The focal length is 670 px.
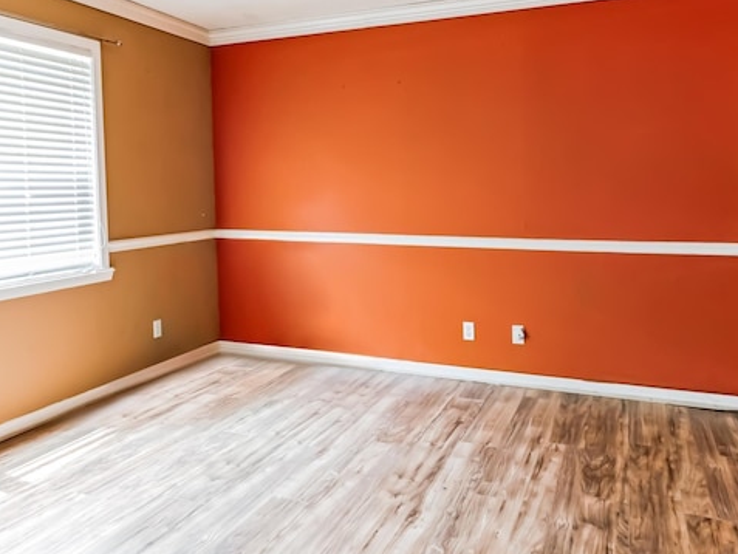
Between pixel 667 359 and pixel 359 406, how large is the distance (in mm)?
1800

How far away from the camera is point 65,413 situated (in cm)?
377

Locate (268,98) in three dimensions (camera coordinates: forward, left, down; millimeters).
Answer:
(4841, 730, -1295)

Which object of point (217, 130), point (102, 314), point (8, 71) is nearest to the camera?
point (8, 71)

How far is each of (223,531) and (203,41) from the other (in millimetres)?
3632

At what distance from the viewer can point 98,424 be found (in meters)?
3.61

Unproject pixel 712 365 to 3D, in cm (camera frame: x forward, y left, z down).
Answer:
(380, -193, 50)

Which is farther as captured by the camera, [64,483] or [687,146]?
[687,146]

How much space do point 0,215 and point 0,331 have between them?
0.59 metres

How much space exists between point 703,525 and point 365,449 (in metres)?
1.47

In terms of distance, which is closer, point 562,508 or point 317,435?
point 562,508

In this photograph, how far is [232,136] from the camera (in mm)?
5000

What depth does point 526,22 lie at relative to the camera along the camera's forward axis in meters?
4.04

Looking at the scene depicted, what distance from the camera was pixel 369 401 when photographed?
157 inches

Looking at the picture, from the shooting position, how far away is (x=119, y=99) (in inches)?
162

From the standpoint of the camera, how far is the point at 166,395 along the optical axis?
13.5ft

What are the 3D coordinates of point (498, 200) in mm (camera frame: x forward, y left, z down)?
(4215, -815, -480)

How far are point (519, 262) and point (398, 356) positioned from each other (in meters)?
1.06

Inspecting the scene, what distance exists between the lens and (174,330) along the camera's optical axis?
4706mm

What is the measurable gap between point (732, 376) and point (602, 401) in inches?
27.6

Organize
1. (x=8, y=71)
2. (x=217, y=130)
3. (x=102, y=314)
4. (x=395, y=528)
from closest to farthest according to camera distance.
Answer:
(x=395, y=528) < (x=8, y=71) < (x=102, y=314) < (x=217, y=130)

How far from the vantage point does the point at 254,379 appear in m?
4.44

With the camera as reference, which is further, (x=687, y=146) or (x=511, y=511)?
(x=687, y=146)
